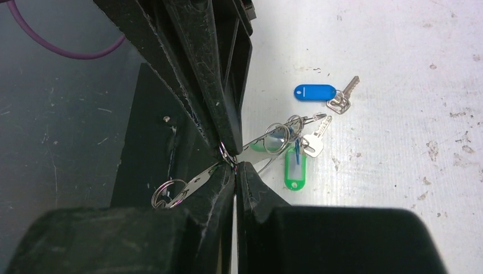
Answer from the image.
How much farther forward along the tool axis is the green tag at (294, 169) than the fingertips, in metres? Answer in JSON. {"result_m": 0.07}
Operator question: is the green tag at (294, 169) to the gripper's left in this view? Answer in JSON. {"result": false}
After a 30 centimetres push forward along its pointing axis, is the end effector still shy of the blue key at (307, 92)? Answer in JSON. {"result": false}
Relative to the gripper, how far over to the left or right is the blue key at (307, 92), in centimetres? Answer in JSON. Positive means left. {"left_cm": -9}
